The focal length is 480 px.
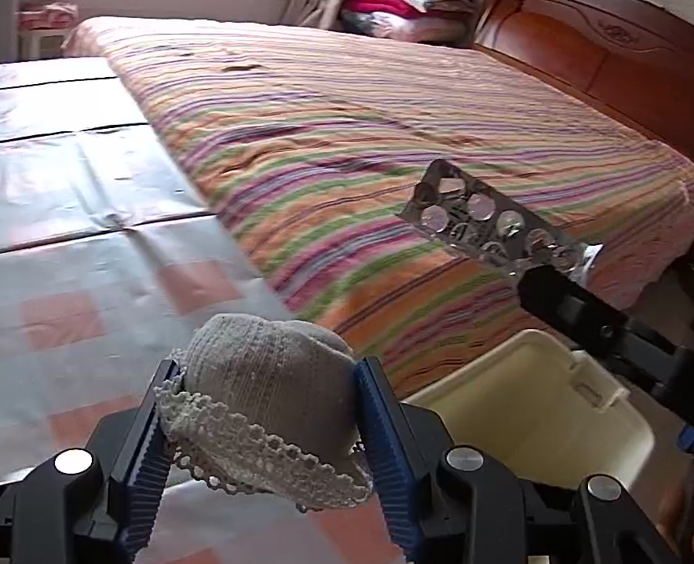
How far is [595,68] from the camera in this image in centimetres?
188.4

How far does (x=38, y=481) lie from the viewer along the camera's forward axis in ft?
0.213

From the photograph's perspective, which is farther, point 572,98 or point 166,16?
point 166,16

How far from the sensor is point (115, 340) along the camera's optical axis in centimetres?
30.1

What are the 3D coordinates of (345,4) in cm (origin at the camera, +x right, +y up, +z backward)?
(4.5, 166.6, -257.4)

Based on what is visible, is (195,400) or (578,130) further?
(578,130)

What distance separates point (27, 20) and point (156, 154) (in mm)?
1911

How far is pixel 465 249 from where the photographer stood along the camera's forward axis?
0.201 m

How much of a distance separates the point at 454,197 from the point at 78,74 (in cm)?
80.3

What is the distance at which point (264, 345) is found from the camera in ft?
0.340

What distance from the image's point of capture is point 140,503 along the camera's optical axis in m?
0.073

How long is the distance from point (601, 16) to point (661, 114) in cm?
56.9

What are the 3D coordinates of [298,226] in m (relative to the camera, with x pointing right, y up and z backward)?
(-0.048, 0.056, -0.483)

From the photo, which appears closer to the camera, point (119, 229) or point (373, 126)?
point (119, 229)

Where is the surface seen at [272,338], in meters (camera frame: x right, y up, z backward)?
(-0.016, -0.013, -0.106)

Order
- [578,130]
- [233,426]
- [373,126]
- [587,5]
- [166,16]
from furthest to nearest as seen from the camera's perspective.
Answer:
[166,16]
[587,5]
[578,130]
[373,126]
[233,426]

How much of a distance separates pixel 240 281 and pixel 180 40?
37.06 inches

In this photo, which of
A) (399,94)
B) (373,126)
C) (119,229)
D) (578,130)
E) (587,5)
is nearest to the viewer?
(119,229)

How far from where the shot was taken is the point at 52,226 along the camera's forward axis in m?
0.376

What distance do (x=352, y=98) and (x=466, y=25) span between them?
6.738 feet

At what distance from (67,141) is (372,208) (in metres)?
0.385

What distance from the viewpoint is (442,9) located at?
7.559 feet

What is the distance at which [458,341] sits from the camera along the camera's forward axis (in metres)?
0.530
